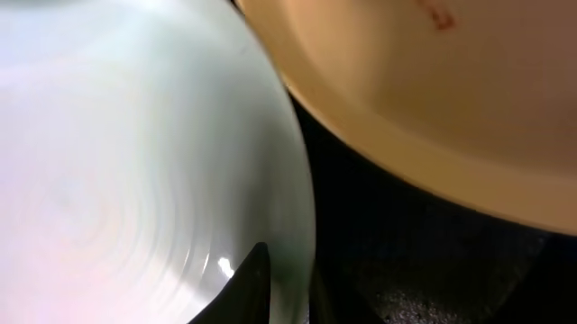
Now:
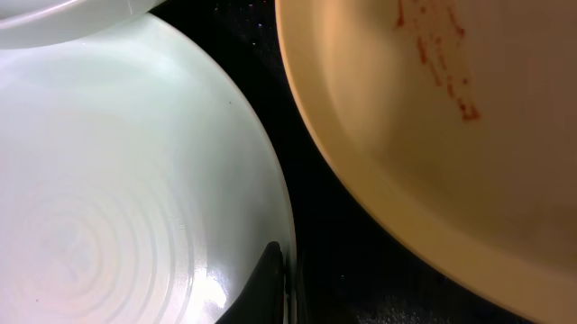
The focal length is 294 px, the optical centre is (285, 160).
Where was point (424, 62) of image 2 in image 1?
out of view
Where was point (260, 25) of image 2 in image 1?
out of view
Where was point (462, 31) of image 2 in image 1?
out of view
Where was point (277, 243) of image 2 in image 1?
on the gripper
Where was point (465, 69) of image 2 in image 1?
out of view
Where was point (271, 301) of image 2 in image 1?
on the gripper
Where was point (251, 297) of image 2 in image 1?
on the gripper
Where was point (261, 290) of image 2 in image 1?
on the gripper
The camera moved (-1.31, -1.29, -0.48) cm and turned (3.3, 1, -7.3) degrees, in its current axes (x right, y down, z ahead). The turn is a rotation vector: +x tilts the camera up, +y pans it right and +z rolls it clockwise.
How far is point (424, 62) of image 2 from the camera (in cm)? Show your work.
Same point in image 1: out of view, so can't triangulate
Estimated depth ≈ 8.7 cm
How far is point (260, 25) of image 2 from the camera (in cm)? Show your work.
Same point in image 1: out of view, so can't triangulate
Estimated depth ≈ 10.6 cm
